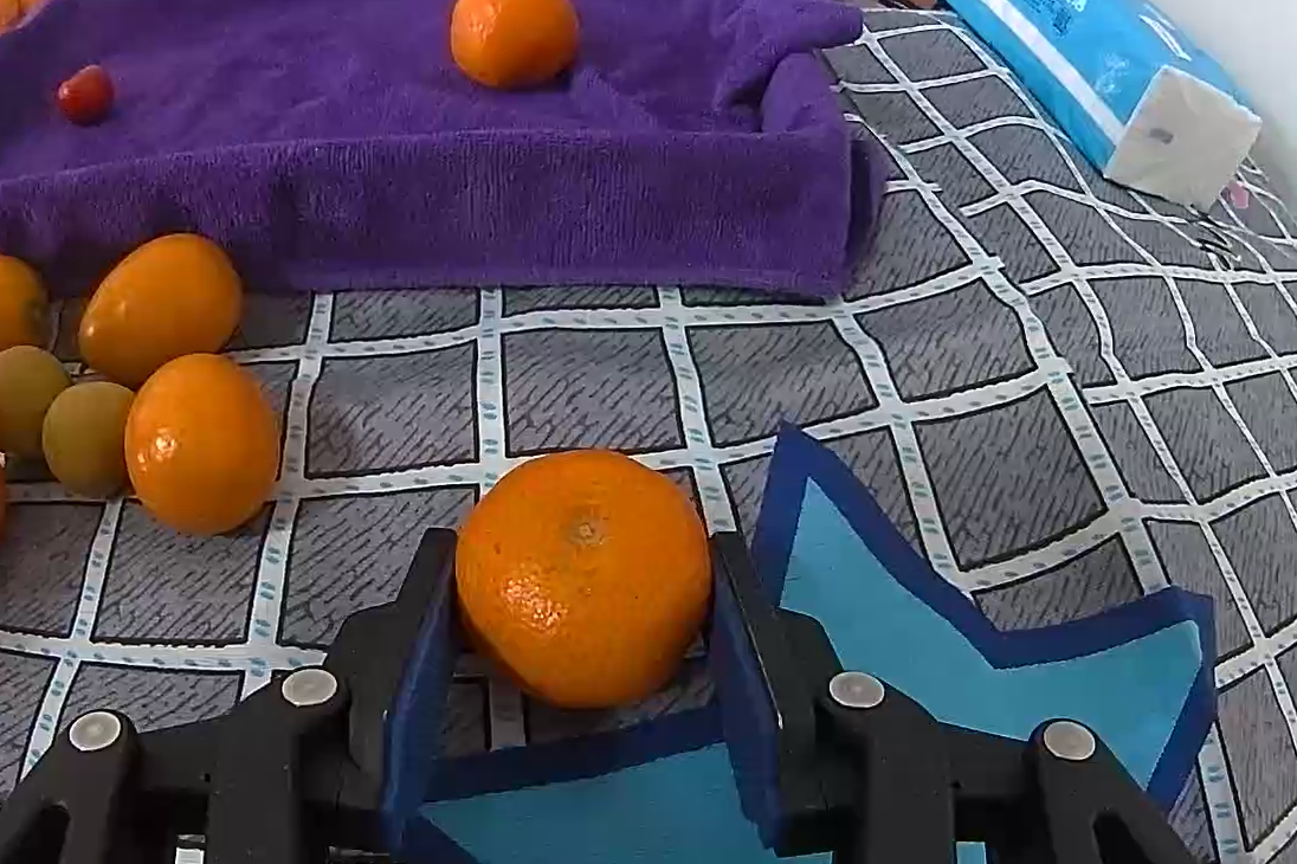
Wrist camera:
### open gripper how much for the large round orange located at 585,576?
1.4 in.

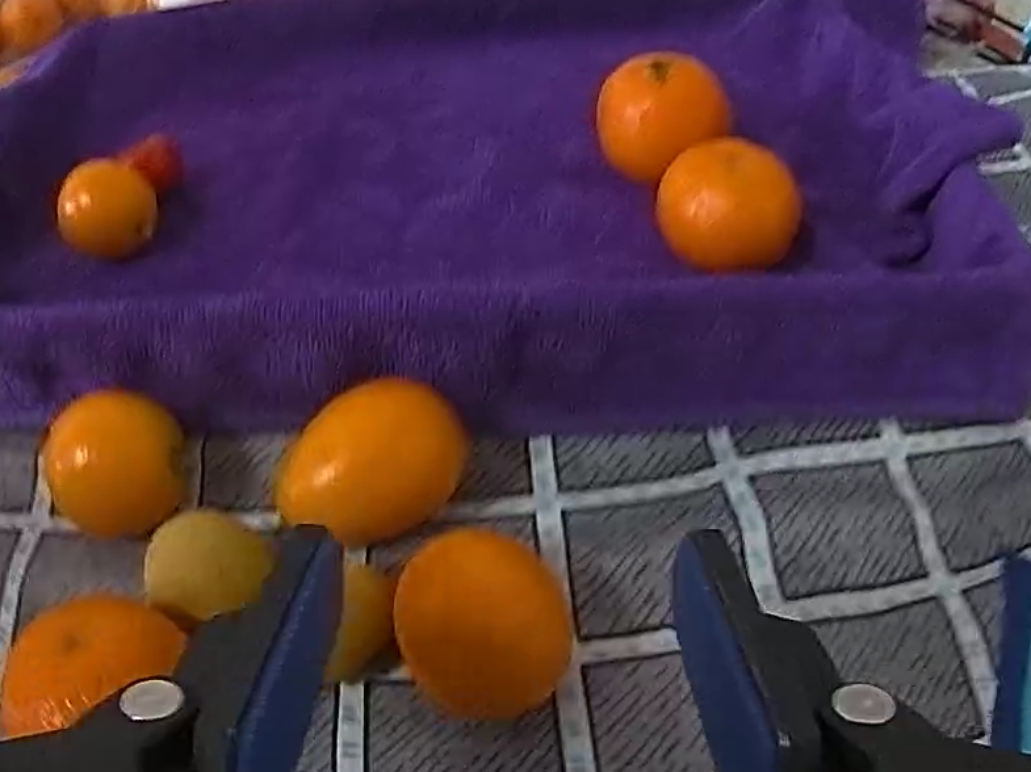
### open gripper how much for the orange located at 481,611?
1.2 in.

